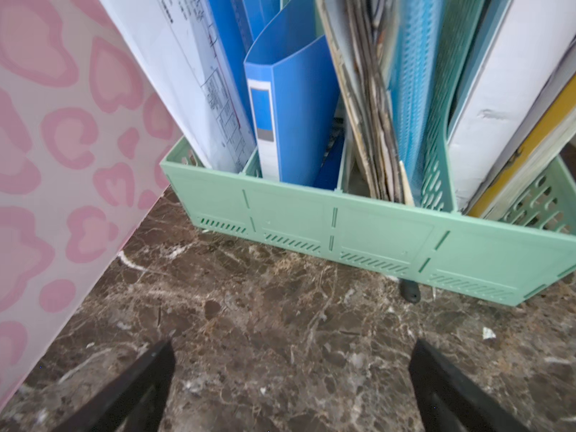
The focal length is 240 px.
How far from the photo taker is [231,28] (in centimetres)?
20.2

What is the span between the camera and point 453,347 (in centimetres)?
19.5

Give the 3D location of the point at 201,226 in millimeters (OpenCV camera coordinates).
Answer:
(-100, 11, 280)

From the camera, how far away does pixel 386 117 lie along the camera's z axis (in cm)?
13.6

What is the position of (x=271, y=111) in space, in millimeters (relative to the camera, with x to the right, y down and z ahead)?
(-11, -65, 160)

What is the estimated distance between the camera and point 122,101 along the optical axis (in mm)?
307

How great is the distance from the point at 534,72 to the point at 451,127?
0.054 m

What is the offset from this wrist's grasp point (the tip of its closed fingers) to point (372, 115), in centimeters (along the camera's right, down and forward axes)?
(4.7, -10.4, 4.2)

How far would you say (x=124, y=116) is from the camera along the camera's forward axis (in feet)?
1.022

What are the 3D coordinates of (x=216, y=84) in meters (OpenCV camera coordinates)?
(-0.060, -0.104, 0.204)

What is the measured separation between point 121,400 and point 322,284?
0.187m

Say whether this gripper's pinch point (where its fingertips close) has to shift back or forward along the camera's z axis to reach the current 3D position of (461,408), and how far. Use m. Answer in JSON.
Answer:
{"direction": "back", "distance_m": 0.028}

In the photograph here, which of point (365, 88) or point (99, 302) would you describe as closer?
point (365, 88)

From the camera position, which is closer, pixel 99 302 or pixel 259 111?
pixel 259 111

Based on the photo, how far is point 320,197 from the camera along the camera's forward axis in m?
0.185

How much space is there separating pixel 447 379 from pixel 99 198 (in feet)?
1.210

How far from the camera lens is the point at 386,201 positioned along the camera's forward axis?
172mm

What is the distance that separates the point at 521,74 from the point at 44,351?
430 millimetres

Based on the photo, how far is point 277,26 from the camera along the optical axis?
0.175m

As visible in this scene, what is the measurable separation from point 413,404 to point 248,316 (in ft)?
0.471

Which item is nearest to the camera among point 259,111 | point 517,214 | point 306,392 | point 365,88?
point 365,88

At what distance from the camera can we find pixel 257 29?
20.2 cm

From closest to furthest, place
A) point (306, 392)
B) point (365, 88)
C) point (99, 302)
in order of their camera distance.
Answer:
point (365, 88)
point (306, 392)
point (99, 302)

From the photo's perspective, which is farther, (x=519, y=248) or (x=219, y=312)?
(x=219, y=312)

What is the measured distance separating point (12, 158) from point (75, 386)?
199 mm

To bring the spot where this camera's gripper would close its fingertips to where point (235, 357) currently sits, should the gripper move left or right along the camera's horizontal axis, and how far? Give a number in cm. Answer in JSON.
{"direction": "left", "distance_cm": 4.5}

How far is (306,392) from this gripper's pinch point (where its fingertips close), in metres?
0.119
